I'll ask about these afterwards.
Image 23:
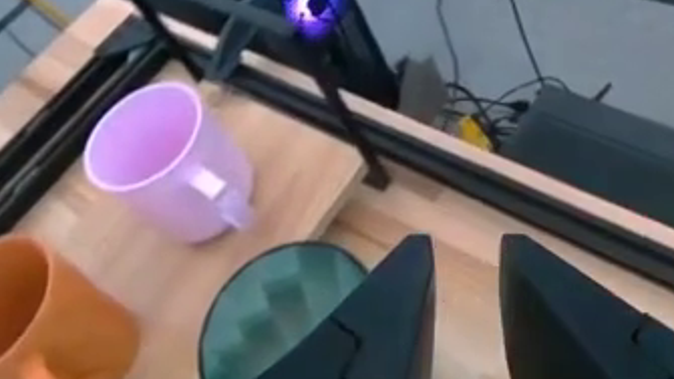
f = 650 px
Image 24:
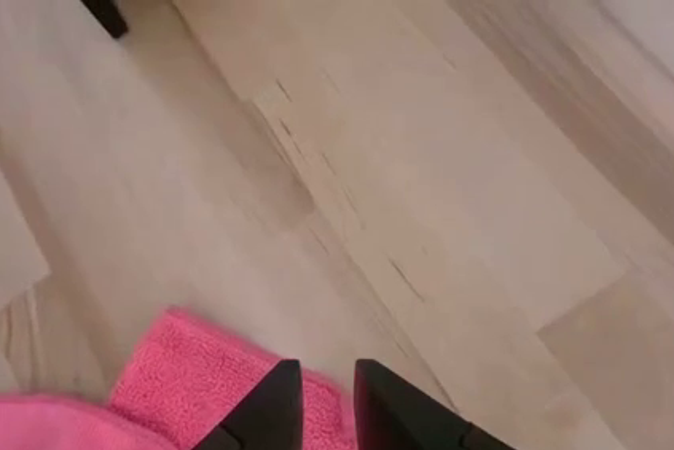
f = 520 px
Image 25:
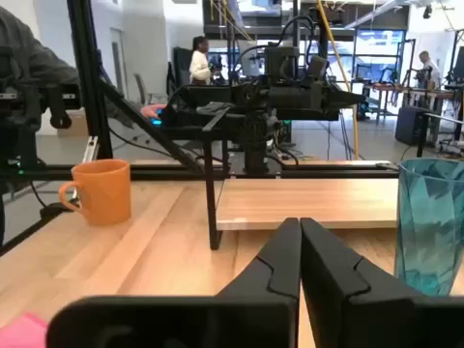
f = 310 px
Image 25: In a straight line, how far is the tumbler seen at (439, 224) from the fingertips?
Approx. 10.5 inches

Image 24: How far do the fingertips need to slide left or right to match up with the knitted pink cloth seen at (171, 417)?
Left by 2.5 inches

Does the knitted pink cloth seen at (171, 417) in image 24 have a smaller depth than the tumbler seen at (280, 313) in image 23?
Yes

